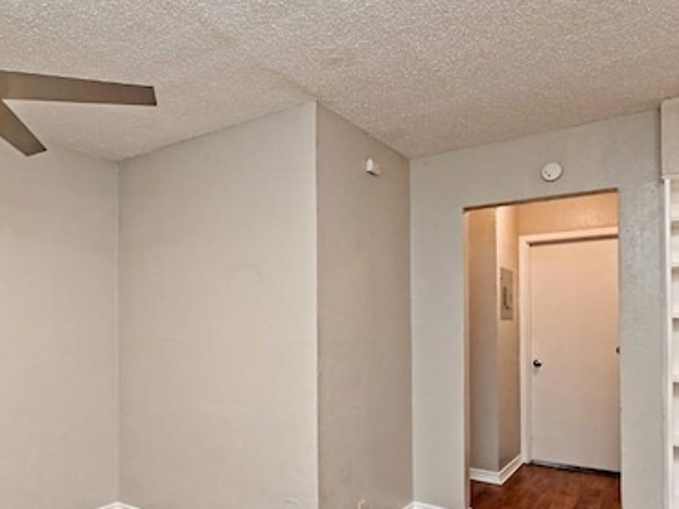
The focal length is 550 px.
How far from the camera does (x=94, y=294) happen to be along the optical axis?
3.50m

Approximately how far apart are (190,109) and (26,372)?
1.82 meters

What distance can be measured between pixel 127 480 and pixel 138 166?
2.15 metres

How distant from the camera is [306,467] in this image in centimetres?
273

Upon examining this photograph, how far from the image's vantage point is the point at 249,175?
3116 mm

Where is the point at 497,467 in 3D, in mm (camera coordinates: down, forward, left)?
(1778, 4526, -1284)

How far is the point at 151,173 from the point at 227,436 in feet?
5.85

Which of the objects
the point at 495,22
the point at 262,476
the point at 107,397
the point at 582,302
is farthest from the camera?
the point at 582,302

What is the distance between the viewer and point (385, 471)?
3.37 meters

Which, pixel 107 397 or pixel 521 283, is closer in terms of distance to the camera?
pixel 107 397

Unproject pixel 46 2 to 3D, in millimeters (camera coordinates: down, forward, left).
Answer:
(-888, 1951, 1049)

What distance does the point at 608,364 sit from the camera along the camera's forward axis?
4972 mm

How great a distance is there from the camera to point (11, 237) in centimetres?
304

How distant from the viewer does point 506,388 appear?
4.86 m

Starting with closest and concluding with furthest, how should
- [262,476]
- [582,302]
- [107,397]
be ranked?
[262,476], [107,397], [582,302]

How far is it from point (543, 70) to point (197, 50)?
5.14 feet

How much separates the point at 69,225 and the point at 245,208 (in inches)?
49.0

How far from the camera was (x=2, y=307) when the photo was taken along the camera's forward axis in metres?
2.94

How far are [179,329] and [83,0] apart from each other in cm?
192

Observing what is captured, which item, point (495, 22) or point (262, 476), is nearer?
point (495, 22)

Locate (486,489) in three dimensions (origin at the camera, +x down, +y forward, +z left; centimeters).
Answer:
(190, 435, -116)

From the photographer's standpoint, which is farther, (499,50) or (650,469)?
(650,469)

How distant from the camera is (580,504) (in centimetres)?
403
